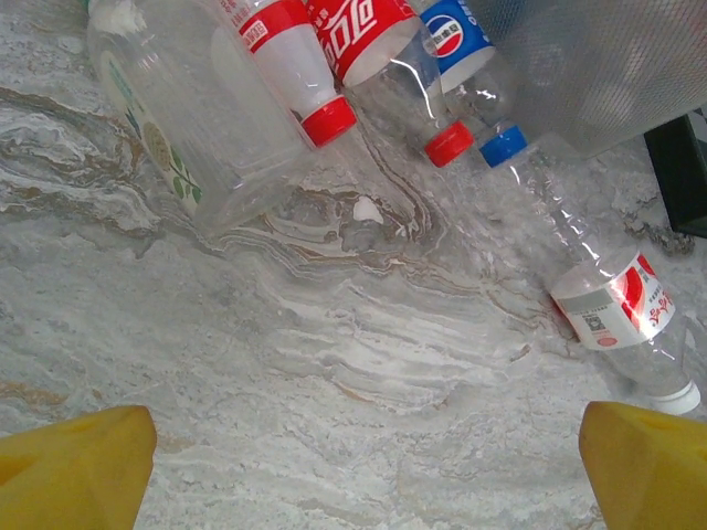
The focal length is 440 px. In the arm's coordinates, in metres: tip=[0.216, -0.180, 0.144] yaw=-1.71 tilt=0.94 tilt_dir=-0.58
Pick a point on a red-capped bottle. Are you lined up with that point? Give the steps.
Red-capped bottle: at (288, 59)
Spot straight below the gripper: (223, 432)
Offset right in the picture ≈ 0.005 m
Offset up in the picture ≈ 0.194 m
Picture right, in the arm's axes = (cos(yaw), sin(yaw)) = (cos(-1.71), sin(-1.71)) = (-0.139, -0.990)
Picture up, in the arm's axes = (-sin(yaw), cos(yaw)) = (0.990, -0.139)
Move = offset right × picture right + offset up × picture up = 0.005 × (-0.139, -0.990) + 0.194 × (0.990, -0.139) = (0.191, -0.032) m
Goal = tip + move = (0.216, -0.180) + (0.191, -0.032) = (0.407, -0.212) m
Distance to move = √(0.191² + (-0.032)²) = 0.194 m
Lined up (within 0.02 m)? 0.194 ≥ 0.02, so no
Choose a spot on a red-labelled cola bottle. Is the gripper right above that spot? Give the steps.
Red-labelled cola bottle: at (373, 35)
Spot straight below the gripper: (223, 432)
Offset right in the picture ≈ 0.049 m
Offset up in the picture ≈ 0.217 m
Picture right, in the arm's axes = (cos(yaw), sin(yaw)) = (cos(-1.71), sin(-1.71)) = (-0.139, -0.990)
Picture up, in the arm's axes = (-sin(yaw), cos(yaw)) = (0.990, -0.139)
Move = offset right × picture right + offset up × picture up = 0.049 × (-0.139, -0.990) + 0.217 × (0.990, -0.139) = (0.208, -0.079) m
Goal = tip + move = (0.216, -0.180) + (0.208, -0.079) = (0.424, -0.259) m
Distance to move = √(0.208² + (-0.079)²) = 0.222 m
Lined up (within 0.02 m)? 0.222 ≥ 0.02, so no
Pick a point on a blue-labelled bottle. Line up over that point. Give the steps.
Blue-labelled bottle: at (454, 38)
Spot straight below the gripper: (223, 432)
Offset right in the picture ≈ 0.109 m
Offset up in the picture ≈ 0.245 m
Picture right, in the arm's axes = (cos(yaw), sin(yaw)) = (cos(-1.71), sin(-1.71)) = (-0.139, -0.990)
Picture up, in the arm's axes = (-sin(yaw), cos(yaw)) = (0.990, -0.139)
Move = offset right × picture right + offset up × picture up = 0.109 × (-0.139, -0.990) + 0.245 × (0.990, -0.139) = (0.227, -0.142) m
Goal = tip + move = (0.216, -0.180) + (0.227, -0.142) = (0.443, -0.322) m
Distance to move = √(0.227² + (-0.142)²) = 0.268 m
Lined up before moving (within 0.02 m)? 0.268 ≥ 0.02, so no
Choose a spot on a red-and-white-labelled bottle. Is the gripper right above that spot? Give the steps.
Red-and-white-labelled bottle: at (611, 305)
Spot straight below the gripper: (223, 432)
Offset right in the picture ≈ 0.238 m
Offset up in the picture ≈ 0.081 m
Picture right, in the arm's axes = (cos(yaw), sin(yaw)) = (cos(-1.71), sin(-1.71)) = (-0.139, -0.990)
Picture up, in the arm's axes = (-sin(yaw), cos(yaw)) = (0.990, -0.139)
Move = offset right × picture right + offset up × picture up = 0.238 × (-0.139, -0.990) + 0.081 × (0.990, -0.139) = (0.047, -0.247) m
Goal = tip + move = (0.216, -0.180) + (0.047, -0.247) = (0.263, -0.427) m
Distance to move = √(0.047² + (-0.247)²) = 0.251 m
Lined up (within 0.02 m)? 0.251 ≥ 0.02, so no
